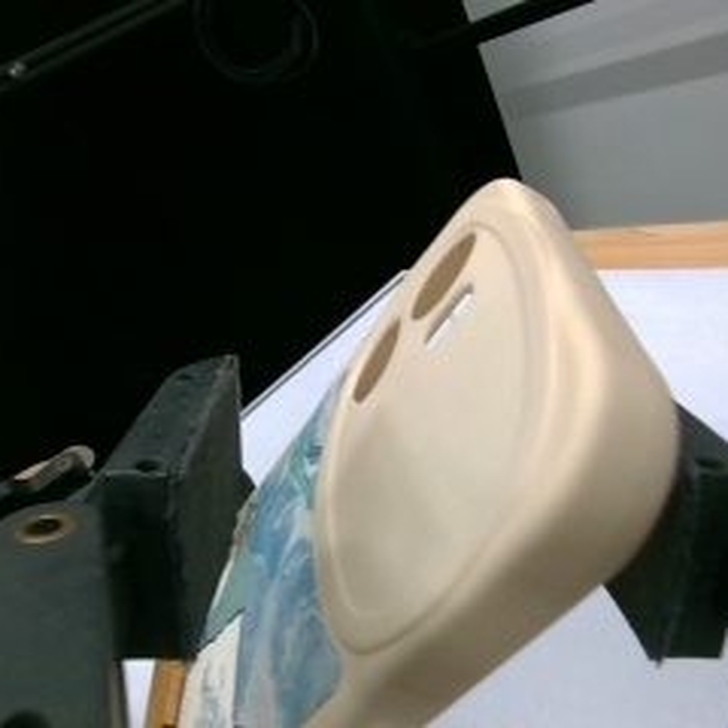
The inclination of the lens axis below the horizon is 27 degrees.
